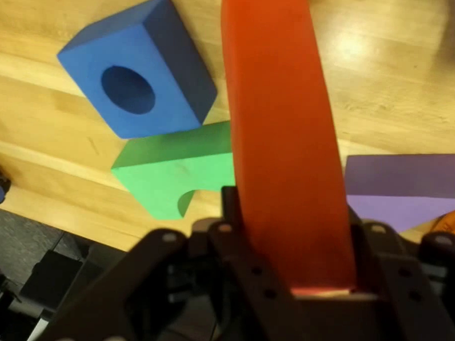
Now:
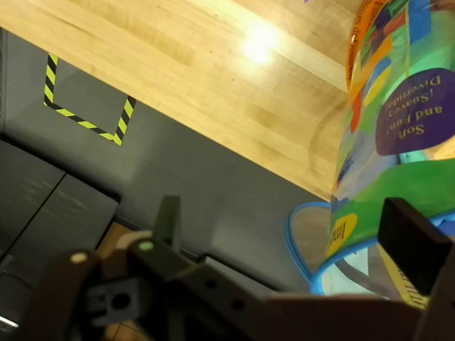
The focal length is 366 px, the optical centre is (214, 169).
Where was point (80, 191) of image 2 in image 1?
hidden
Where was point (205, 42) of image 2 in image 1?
hidden
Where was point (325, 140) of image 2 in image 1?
hidden
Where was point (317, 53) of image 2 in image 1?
hidden
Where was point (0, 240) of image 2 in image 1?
hidden
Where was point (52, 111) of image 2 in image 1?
hidden
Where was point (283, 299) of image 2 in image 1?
on the gripper
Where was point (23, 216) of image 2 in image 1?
hidden
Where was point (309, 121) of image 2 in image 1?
hidden
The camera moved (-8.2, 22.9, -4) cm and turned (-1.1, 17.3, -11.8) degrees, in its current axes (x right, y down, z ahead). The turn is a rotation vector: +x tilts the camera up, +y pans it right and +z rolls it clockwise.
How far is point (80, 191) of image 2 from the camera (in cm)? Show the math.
In image 1: hidden, so can't triangulate
Estimated depth ~ 240.9 cm
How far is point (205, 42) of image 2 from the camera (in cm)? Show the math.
In image 1: hidden, so can't triangulate
Estimated depth ~ 45.0 cm
